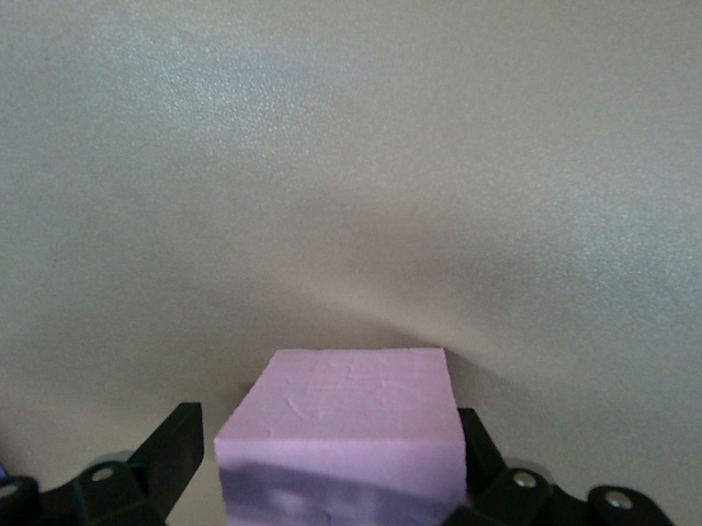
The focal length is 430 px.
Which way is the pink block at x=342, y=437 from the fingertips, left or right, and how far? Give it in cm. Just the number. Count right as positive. 0.8
